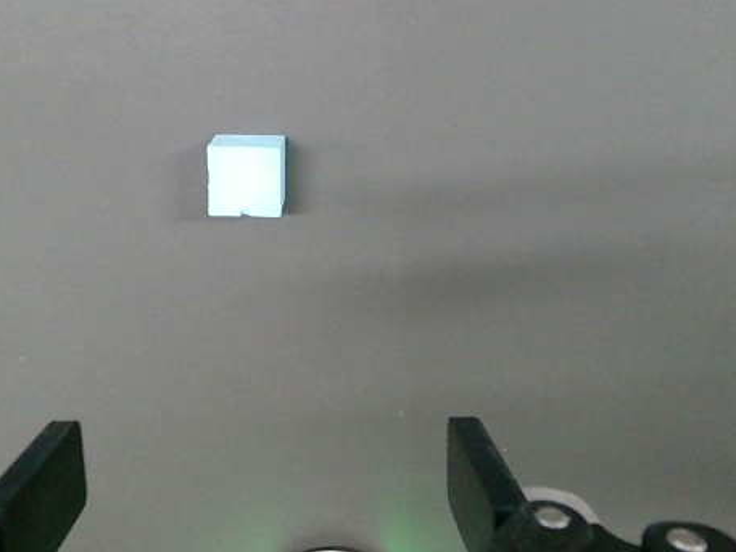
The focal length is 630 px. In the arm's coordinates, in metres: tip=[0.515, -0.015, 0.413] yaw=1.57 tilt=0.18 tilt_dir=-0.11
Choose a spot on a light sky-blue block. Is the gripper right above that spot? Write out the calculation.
Light sky-blue block: at (243, 161)
Going straight down, the gripper lands at: (304, 172)
Offset right in the image ≈ -0.049 m
Offset up in the image ≈ 0.019 m
Image right, in the arm's axes = (cos(yaw), sin(yaw)) = (cos(1.57), sin(1.57)) = (0.001, 1.000)
Image up, in the arm's axes = (-sin(yaw), cos(yaw)) = (-1.000, 0.001)
Move = offset right · image right + offset up · image up = -0.049 · (0.001, 1.000) + 0.019 · (-1.000, 0.001) = (-0.019, -0.049) m
Goal = tip + move = (0.515, -0.015) + (-0.019, -0.049) = (0.496, -0.064) m
Distance to move = √((-0.019)² + (-0.049)²) = 0.053 m
Lined up (within 0.02 m)? 0.053 ≥ 0.02, so no
